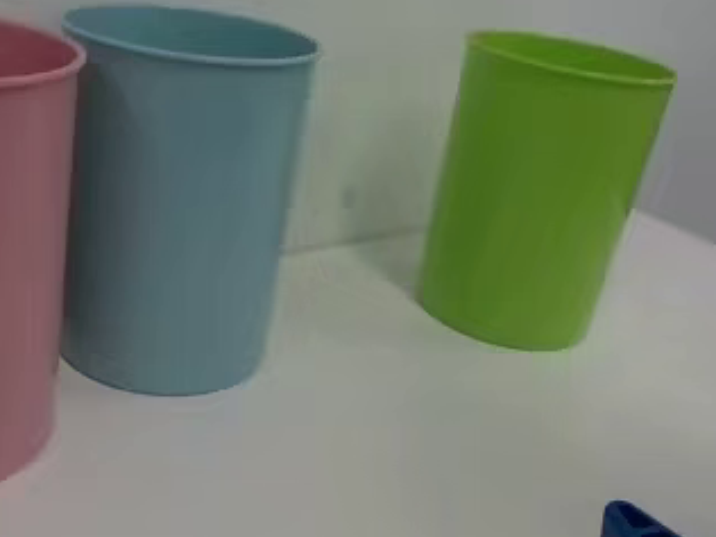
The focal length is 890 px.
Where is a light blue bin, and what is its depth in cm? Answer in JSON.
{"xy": [186, 157], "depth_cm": 50.1}
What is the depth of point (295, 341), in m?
0.67
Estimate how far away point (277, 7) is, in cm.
68.1
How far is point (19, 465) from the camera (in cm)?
48.8
